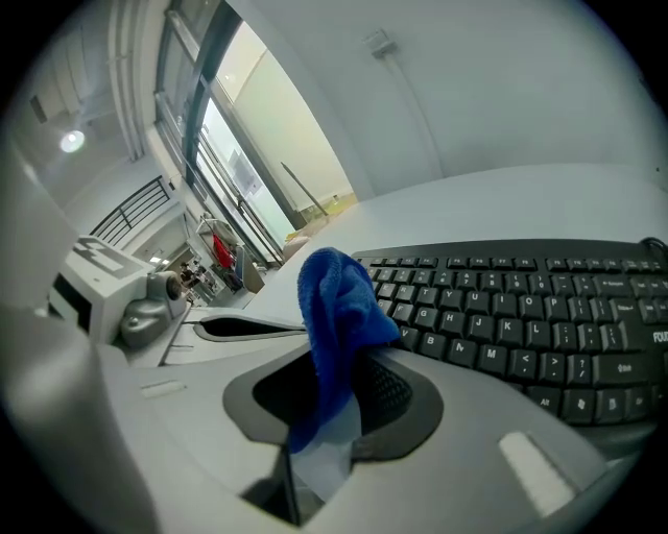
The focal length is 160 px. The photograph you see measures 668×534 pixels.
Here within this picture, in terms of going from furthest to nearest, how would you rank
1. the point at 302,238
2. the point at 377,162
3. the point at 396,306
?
the point at 302,238, the point at 377,162, the point at 396,306

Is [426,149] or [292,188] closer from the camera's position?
[426,149]

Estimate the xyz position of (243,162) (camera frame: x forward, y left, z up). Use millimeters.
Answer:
(1348, 973, 1044)

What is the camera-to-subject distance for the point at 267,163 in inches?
49.86

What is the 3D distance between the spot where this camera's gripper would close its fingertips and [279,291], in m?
0.24

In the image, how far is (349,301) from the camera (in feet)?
0.29

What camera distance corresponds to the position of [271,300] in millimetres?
303

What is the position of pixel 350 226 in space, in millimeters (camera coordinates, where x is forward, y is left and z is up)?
(425, -37, 96)

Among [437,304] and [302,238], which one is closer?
[437,304]

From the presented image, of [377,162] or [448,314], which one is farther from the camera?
[377,162]

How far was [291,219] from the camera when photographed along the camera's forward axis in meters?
1.52

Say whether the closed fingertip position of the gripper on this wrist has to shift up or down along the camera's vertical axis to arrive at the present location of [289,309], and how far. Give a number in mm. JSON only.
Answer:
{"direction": "down", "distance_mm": 26}

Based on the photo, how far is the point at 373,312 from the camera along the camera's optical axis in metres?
0.09

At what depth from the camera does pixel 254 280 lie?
2.670ft

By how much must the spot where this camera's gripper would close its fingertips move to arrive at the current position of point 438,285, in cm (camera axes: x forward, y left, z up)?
(1.2, -9.3, 3.3)

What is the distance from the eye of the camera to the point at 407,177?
546 millimetres

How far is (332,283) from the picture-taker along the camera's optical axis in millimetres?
91

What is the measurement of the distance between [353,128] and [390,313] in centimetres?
67.8

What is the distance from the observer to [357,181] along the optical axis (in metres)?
0.65

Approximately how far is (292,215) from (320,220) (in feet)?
2.38

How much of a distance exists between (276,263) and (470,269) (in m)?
2.78

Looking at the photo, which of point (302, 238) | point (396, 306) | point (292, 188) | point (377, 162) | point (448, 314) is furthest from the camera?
point (292, 188)

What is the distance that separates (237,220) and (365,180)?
2495mm

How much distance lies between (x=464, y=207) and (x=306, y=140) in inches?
45.85

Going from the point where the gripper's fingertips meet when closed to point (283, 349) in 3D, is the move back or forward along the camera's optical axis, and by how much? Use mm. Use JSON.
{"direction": "back", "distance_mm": 27}

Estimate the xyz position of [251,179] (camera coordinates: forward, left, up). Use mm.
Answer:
(1482, 933, 893)

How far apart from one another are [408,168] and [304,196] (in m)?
1.04
